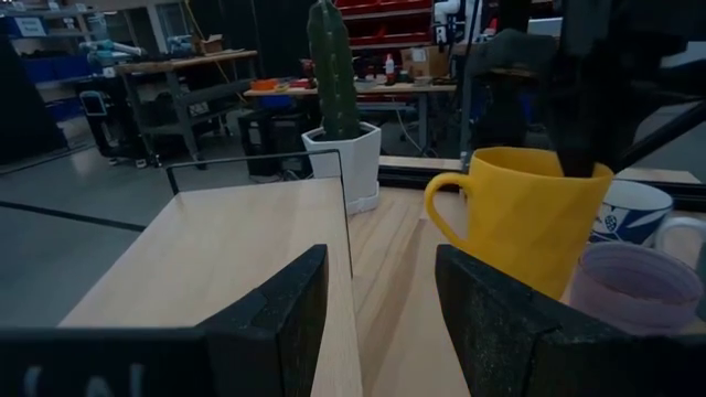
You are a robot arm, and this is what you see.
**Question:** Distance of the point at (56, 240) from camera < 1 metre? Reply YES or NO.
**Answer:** NO

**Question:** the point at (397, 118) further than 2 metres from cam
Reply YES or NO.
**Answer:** YES

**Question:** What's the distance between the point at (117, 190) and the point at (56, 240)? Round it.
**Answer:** 0.7 metres

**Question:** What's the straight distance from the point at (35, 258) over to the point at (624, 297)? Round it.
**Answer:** 2.7 metres

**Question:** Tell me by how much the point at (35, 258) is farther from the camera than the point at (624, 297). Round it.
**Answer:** 1.7 metres

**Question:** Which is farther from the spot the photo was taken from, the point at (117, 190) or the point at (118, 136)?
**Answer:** the point at (118, 136)

